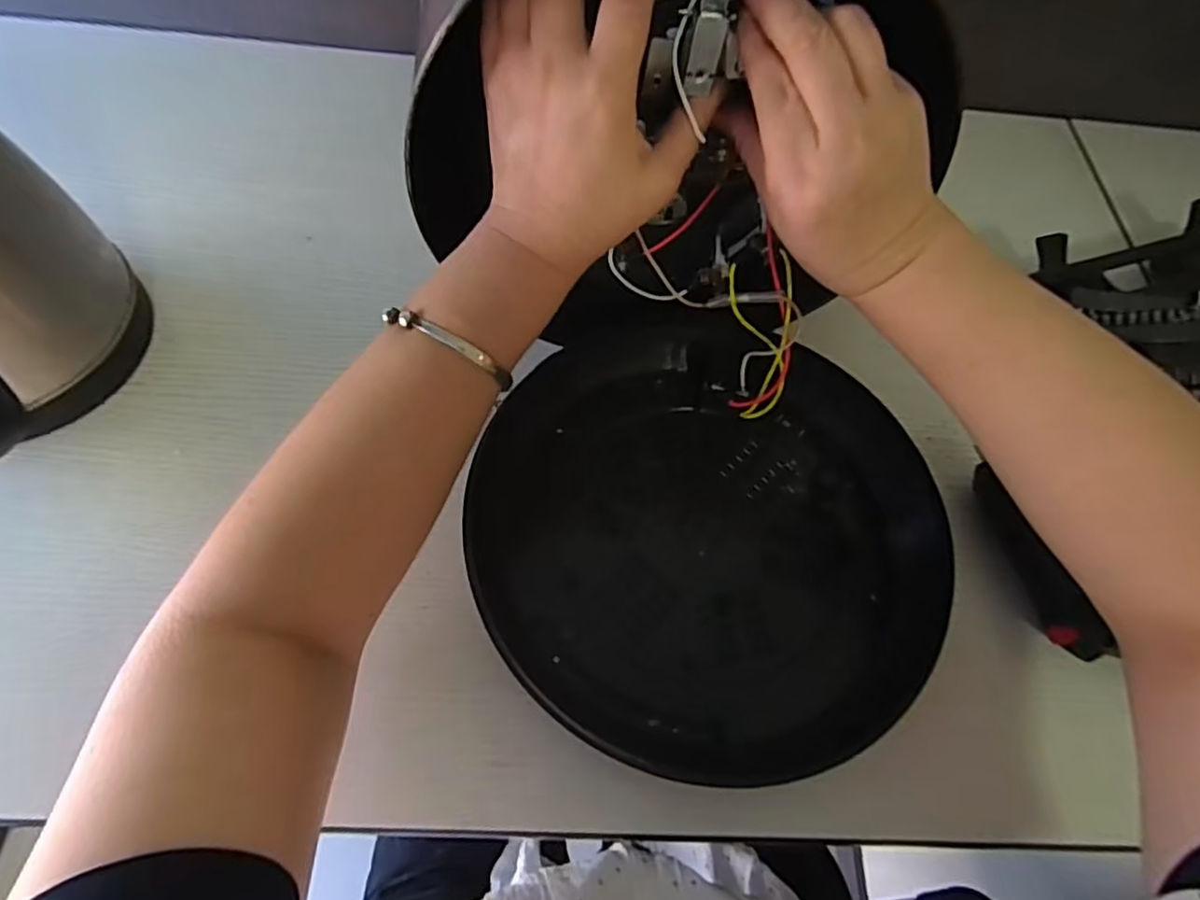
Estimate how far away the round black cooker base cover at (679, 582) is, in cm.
35.8
